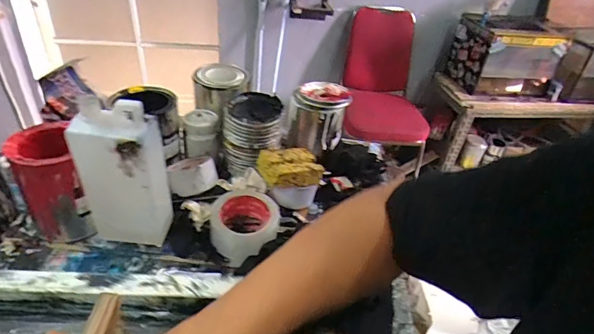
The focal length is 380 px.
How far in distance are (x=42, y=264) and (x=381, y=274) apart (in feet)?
1.62

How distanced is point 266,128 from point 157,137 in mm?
209

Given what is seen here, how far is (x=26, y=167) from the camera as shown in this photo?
49.0cm

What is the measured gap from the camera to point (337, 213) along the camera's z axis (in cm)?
39.2

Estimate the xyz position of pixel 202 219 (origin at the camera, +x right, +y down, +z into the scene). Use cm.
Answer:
(-14.8, 8.2, 60.1)

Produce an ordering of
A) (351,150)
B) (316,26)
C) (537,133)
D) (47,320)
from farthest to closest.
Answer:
(537,133) > (316,26) > (351,150) > (47,320)

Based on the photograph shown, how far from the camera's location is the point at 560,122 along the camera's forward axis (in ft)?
7.24

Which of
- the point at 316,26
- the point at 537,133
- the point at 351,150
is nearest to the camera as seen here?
the point at 351,150

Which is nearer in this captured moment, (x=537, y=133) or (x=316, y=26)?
(x=316, y=26)

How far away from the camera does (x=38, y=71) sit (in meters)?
2.05

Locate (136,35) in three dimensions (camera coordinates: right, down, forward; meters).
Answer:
(-0.860, -0.701, 2.056)

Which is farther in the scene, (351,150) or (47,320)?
(351,150)

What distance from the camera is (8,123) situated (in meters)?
1.98

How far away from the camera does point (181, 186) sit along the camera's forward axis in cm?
62.6

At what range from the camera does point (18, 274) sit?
0.47 metres

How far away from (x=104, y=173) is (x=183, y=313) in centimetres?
20.6

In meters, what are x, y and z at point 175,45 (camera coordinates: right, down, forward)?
(-0.682, -0.682, 2.154)

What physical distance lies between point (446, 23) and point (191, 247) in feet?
7.42

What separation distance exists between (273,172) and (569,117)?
2.21m

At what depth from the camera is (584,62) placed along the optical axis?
191.3 cm

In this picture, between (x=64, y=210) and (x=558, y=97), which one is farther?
(x=558, y=97)

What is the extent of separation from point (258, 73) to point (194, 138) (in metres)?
1.45

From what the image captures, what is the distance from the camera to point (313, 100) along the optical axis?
721 mm
